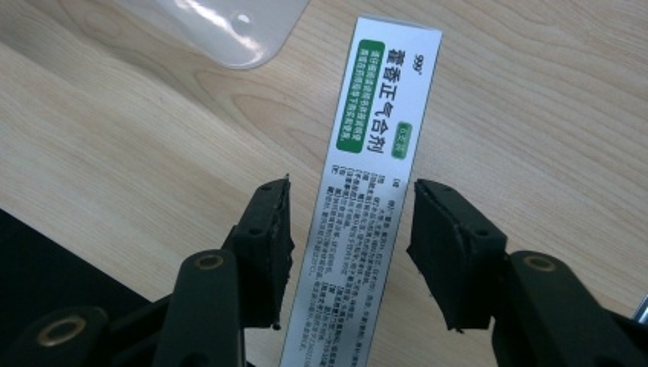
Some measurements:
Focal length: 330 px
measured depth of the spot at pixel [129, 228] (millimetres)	204
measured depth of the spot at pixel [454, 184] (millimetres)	197
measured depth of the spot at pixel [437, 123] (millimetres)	197
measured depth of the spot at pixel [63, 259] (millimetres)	219
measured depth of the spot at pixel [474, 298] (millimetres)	73
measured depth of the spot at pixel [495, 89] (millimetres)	195
